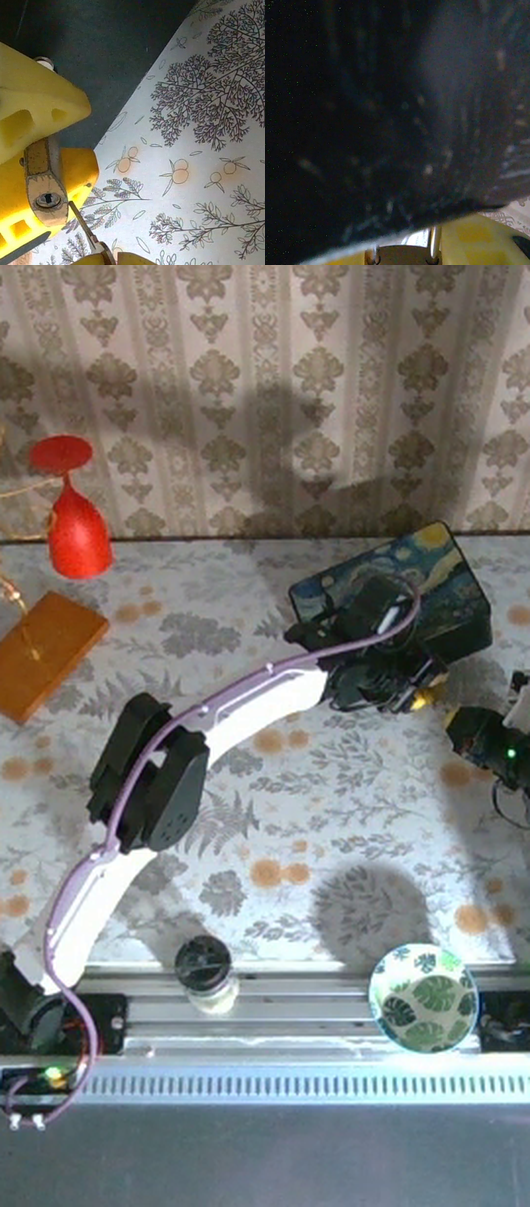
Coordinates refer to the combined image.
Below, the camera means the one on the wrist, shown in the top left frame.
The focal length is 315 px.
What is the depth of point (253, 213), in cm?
14.9
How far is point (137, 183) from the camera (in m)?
0.208
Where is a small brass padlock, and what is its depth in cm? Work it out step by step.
Pixel: (45, 188)
Edge pixels: (25, 186), (62, 180)
Size in pixels = sqrt((62 - 25)**2 + (186 - 180)**2) = 37 px
Physical size ~ 1.1 cm
Depth = focal length * physical size / size in pixels = 315 * 1.1 / 37 = 9.4 cm
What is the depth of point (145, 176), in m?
0.204
